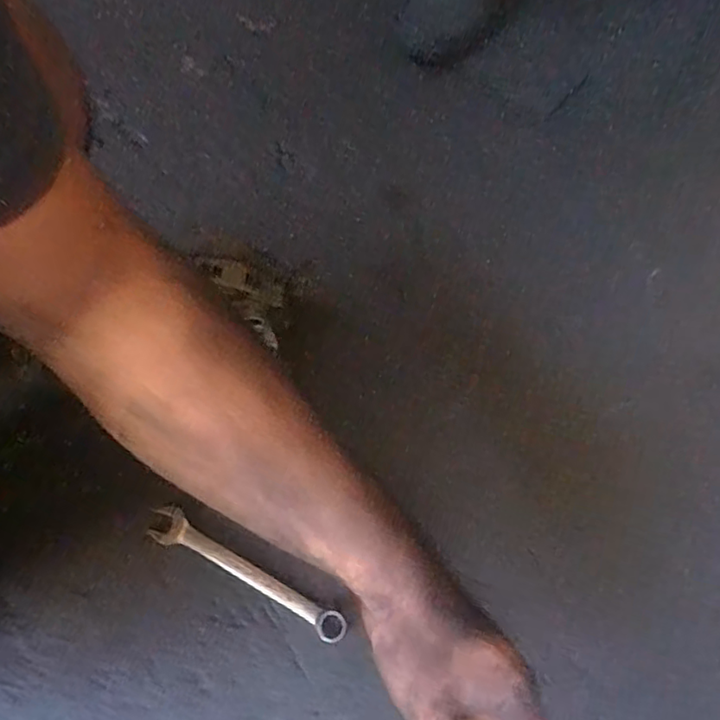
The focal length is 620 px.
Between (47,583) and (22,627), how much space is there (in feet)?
0.130

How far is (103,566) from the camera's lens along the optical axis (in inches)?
22.50

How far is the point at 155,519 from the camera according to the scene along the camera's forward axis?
0.587m

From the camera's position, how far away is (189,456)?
12.49 inches

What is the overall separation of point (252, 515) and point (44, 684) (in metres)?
0.364

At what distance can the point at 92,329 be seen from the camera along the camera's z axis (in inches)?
11.84

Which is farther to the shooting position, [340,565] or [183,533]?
[183,533]

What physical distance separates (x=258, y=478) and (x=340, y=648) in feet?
1.028

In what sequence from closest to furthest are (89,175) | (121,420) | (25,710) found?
(89,175) → (121,420) → (25,710)

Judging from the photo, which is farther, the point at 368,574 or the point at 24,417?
the point at 24,417

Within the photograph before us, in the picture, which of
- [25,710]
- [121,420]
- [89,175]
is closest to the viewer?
[89,175]

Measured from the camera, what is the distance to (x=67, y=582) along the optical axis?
0.562 metres

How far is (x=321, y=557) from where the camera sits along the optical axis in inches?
13.06

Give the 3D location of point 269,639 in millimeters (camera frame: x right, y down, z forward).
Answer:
(-82, 251, 566)

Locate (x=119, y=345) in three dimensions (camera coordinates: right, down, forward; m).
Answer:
(-0.119, -0.007, 0.303)

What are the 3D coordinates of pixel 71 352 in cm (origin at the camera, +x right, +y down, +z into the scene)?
(-14.4, -0.4, 30.6)

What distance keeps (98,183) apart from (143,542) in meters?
0.404

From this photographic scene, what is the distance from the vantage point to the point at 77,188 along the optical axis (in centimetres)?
27.6

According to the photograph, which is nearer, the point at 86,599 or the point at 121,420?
the point at 121,420

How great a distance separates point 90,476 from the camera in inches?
22.89

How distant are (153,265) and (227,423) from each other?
0.086 metres

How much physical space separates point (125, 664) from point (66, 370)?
359 mm

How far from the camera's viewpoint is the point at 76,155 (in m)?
0.266
